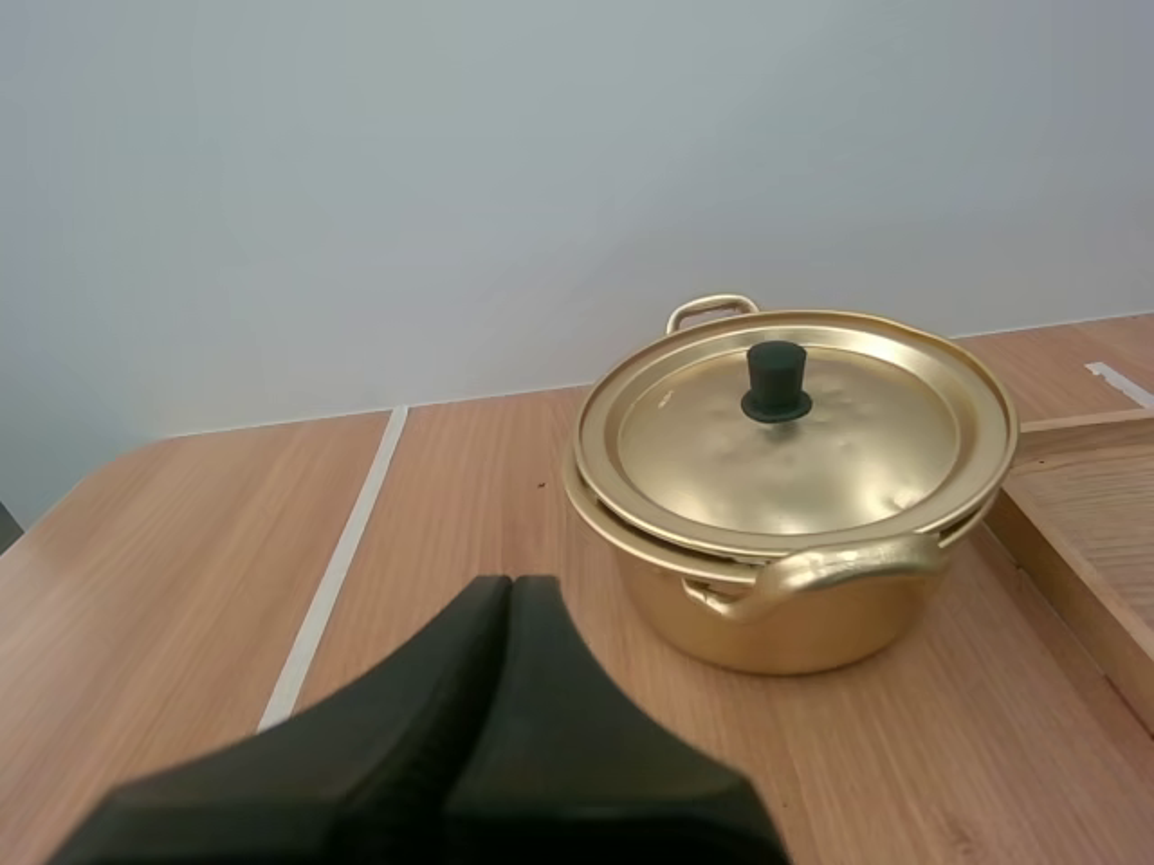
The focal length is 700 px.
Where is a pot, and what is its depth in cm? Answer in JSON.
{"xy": [783, 469], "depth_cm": 25.3}
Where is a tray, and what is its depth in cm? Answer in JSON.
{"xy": [1071, 514], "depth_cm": 30.7}
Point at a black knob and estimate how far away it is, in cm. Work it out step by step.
Location: (776, 397)
Endpoints: (776, 341), (776, 422)
Span in pixels = 422 - 341 = 81 px
True span ≈ 3.2 cm
Distance from the camera = focal length × true span / span in pixels = 700 × 3.2 / 81 = 27.7 cm
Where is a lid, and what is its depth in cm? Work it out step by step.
Location: (760, 433)
Endpoints: (577, 464), (1007, 395)
Span in pixels = √((1007 - 577)² + (464 - 395)²) = 436 px
True span ≈ 16.7 cm
Distance from the camera = focal length × true span / span in pixels = 700 × 16.7 / 436 = 26.8 cm
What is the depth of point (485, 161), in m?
0.419
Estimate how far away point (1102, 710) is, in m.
0.236
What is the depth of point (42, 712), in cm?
29.7
